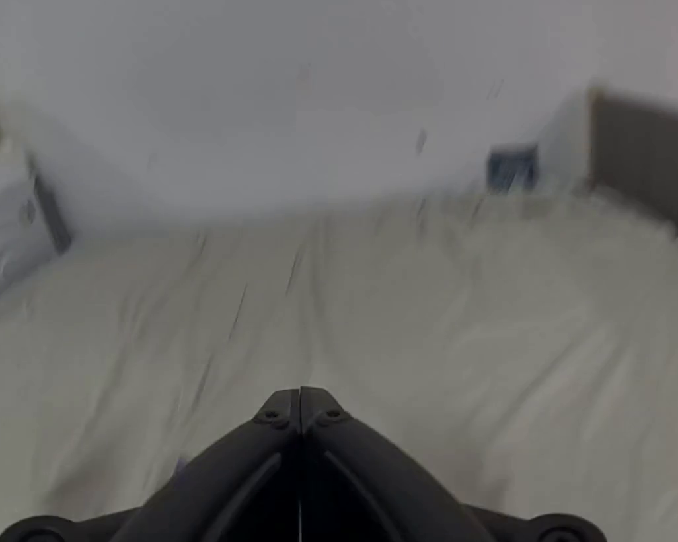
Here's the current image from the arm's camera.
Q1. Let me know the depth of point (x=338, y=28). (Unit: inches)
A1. 39 inches, roughly.

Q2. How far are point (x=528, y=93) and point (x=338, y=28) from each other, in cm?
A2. It's about 65 centimeters.

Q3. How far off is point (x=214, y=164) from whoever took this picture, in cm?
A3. 126 centimeters.

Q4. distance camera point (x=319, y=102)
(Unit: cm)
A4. It's roughly 112 centimeters from the lens.

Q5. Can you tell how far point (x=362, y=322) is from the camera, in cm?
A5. Point (x=362, y=322) sits about 63 centimeters away.

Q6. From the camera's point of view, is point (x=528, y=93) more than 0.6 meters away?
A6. Yes

